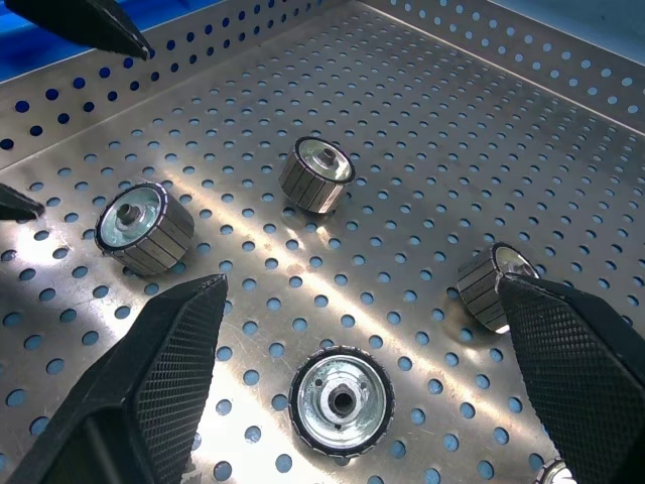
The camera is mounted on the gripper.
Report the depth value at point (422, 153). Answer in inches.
In camera coordinates, point (422, 153) has a depth of 10.8 inches.
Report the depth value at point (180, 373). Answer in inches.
In camera coordinates, point (180, 373) has a depth of 2.8 inches.
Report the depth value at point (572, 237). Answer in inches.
In camera coordinates, point (572, 237) has a depth of 9.6 inches.
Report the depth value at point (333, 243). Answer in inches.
In camera coordinates, point (333, 243) has a depth of 8.7 inches.
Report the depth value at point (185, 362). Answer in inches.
In camera coordinates, point (185, 362) has a depth of 2.9 inches.
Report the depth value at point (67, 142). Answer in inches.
In camera coordinates, point (67, 142) has a depth of 9.3 inches.
